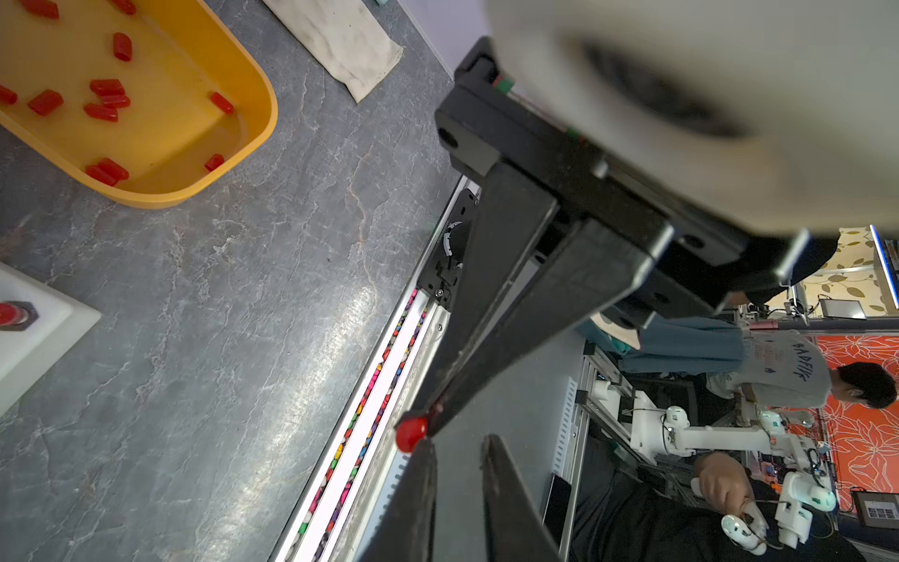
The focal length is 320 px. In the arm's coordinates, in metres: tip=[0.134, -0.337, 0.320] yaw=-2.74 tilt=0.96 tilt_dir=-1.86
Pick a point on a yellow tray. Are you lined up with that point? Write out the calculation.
Yellow tray: pixel (146, 197)
Spot straight below the gripper: (250, 384)
Offset right in the image ≈ -0.093 m
Offset up in the image ≈ 0.132 m
Image right, in the arm's axes = (cos(yaw), sin(yaw)) = (cos(-2.74), sin(-2.74)) = (-0.920, -0.391)
Image up, in the arm's axes = (-sin(yaw), cos(yaw)) = (0.391, -0.920)
Move = offset right * image right + offset up * image up = -0.093 * (-0.920, -0.391) + 0.132 * (0.391, -0.920) = (0.137, -0.085) m
Target = tip + move = (0.134, -0.337) + (0.137, -0.085) = (0.271, -0.422) m
Distance to move = sqrt(0.137^2 + (-0.085)^2) = 0.161 m
Lined up (within 0.02 m)? 0.161 >= 0.02, so no
